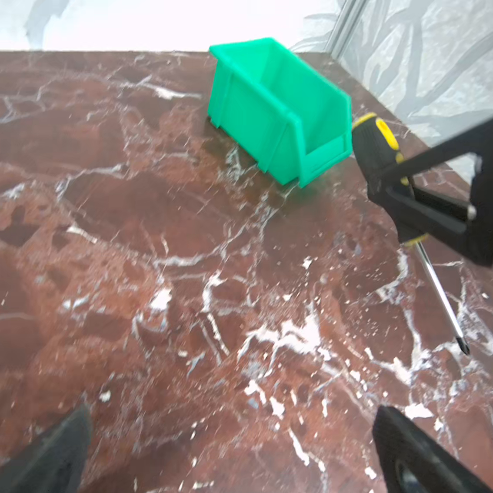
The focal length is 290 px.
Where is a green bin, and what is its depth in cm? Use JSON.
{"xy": [278, 107], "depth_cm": 31.2}
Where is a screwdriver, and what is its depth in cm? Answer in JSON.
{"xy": [374, 140], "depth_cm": 18.8}
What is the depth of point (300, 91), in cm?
40.1
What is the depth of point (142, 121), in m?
0.36
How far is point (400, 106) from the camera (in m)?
0.62
